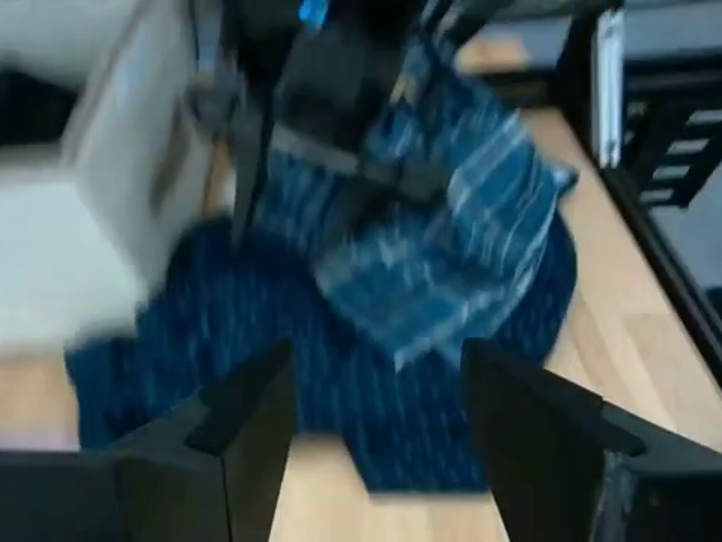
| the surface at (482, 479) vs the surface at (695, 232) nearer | the surface at (482, 479) |
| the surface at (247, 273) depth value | 38 centimeters |
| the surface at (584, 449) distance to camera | 6 centimeters |
